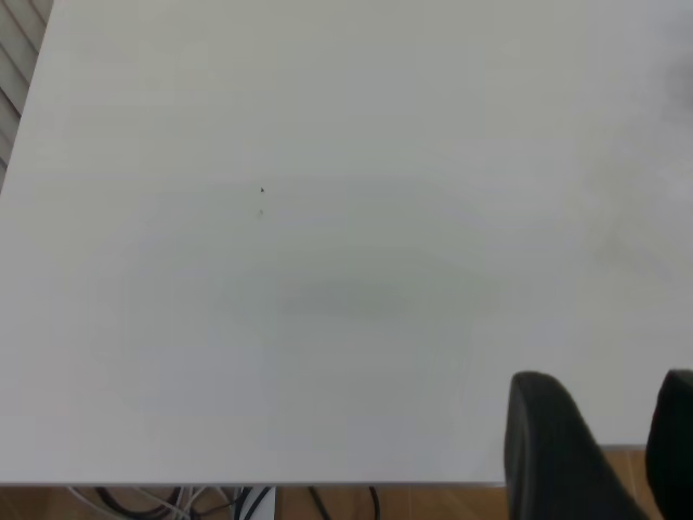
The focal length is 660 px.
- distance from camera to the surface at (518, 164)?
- Roughly 0.564 m.
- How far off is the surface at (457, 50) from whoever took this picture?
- Roughly 0.622 m.
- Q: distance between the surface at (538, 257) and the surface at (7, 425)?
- Roughly 0.410 m.
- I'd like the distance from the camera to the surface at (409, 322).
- Roughly 0.500 m.
